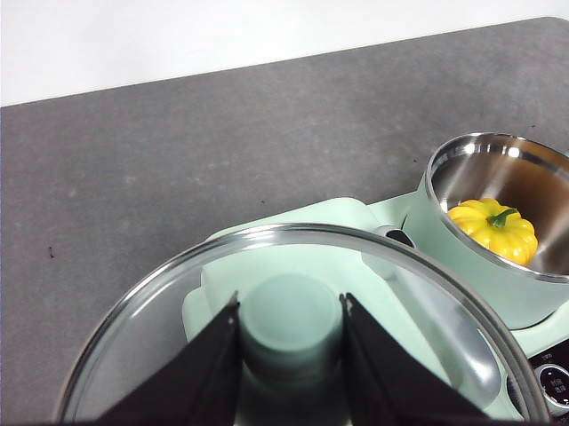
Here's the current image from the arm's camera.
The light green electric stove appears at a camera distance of 343 mm.
